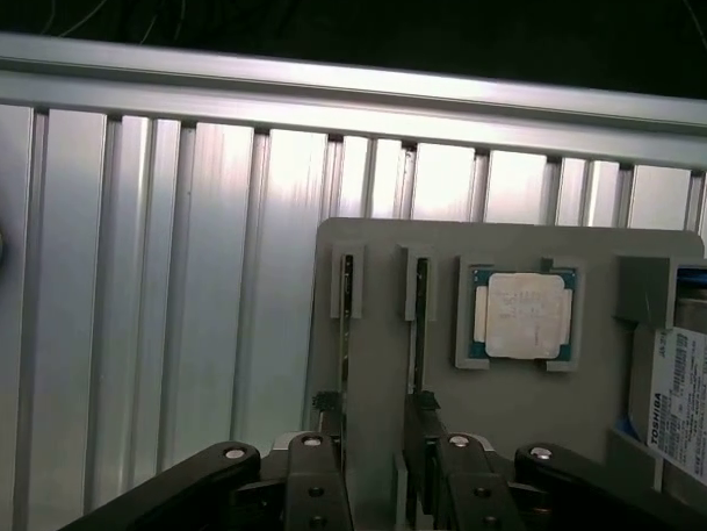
what's the real distance pixel (471, 415) to the chip at (419, 332)
Answer in cm. Format: JSON

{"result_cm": 6.0}

What distance separates the chip at (419, 332) from the camera, in cm? Format: JSON

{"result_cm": 22.3}

What's the range from the camera to pixel (672, 138), in cm? Format: JSON

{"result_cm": 25.2}

Tell me which of pixel (498, 331) and pixel (129, 12) is more distant from the lens. Format: JSON

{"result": "pixel (129, 12)"}

Distance of pixel (471, 415) from the lens, in cm? Format: JSON

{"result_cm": 24.3}

Can you tell if pixel (14, 428) is closer to the camera than pixel (705, 305)? Format: JSON

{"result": false}

Distance, pixel (129, 12) to pixel (14, 428), in cm? Format: JSON

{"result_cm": 110.7}

